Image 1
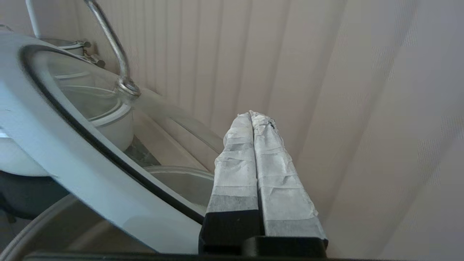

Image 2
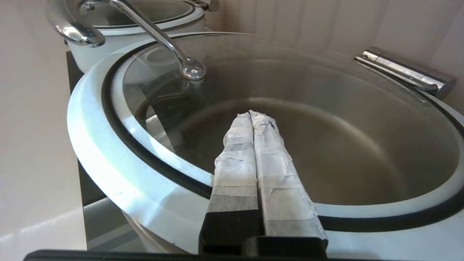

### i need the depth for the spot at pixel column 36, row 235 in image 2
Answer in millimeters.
About 242 millimeters.

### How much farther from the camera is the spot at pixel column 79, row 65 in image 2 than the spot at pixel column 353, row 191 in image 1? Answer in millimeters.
198 millimeters.

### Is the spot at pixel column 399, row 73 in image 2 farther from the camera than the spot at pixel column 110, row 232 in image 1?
Nope.

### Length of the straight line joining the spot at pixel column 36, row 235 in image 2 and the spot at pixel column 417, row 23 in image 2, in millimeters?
About 491 millimeters.

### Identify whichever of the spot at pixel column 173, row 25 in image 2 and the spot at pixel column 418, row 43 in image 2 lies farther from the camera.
The spot at pixel column 173, row 25 in image 2.

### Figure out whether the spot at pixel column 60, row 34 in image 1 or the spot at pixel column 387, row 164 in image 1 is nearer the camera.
The spot at pixel column 387, row 164 in image 1.

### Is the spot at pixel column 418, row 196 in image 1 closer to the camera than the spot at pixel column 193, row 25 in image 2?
Yep.

